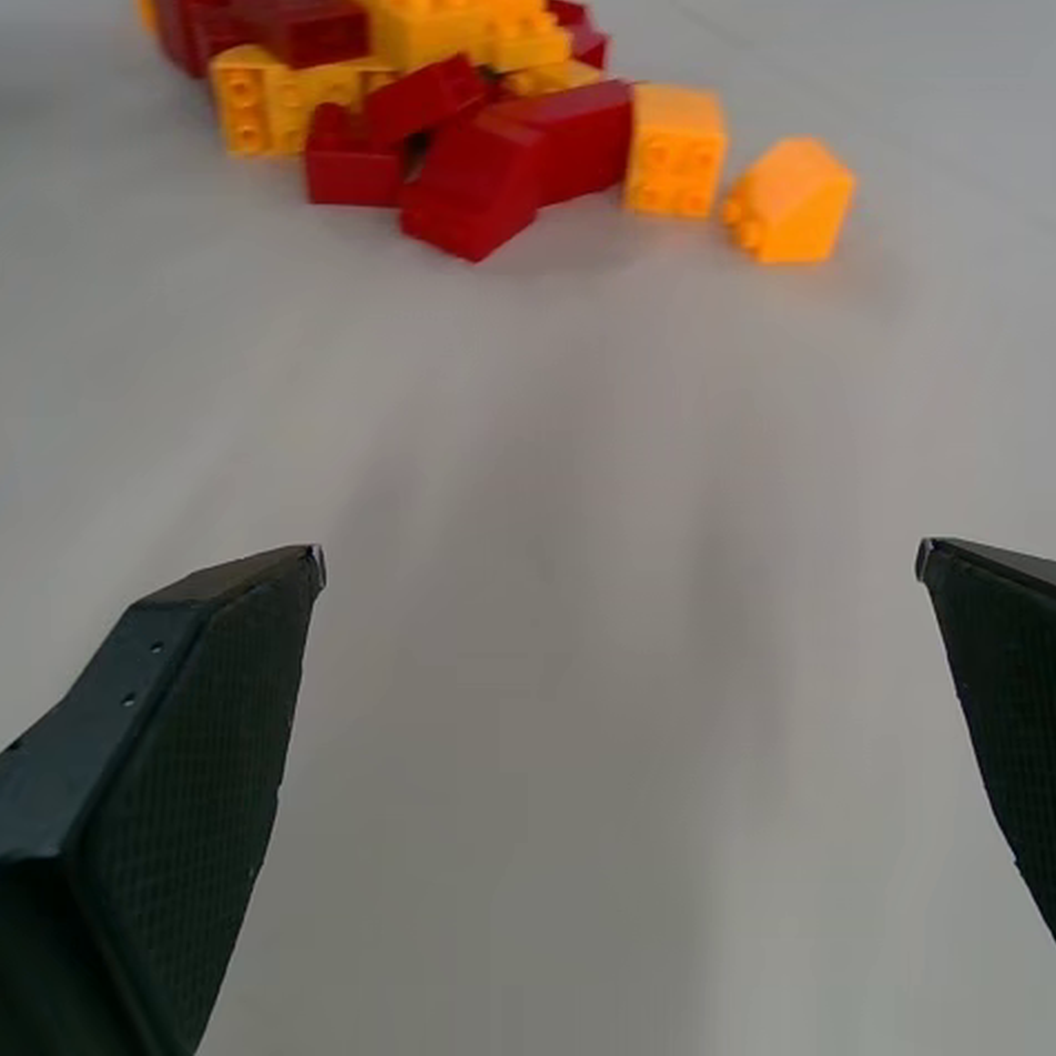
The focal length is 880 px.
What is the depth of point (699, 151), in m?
0.28
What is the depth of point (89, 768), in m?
0.06
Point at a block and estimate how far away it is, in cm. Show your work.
Location: (784, 211)
Endpoints: (750, 252), (839, 163)
Span in pixels = √((839 − 750)² + (252 − 163)²) = 126 px
Physical span ≈ 3.8 cm
Depth = focal length × physical span ÷ span in pixels = 880 × 3.8 ÷ 126 = 26.5 cm
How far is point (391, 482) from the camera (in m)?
0.20
